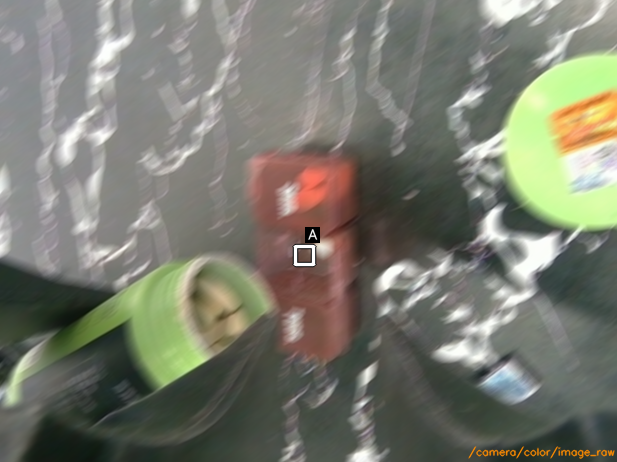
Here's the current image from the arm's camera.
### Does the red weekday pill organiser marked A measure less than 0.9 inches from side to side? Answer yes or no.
no

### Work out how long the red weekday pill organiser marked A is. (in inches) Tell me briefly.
I'd guess 3.4 inches.

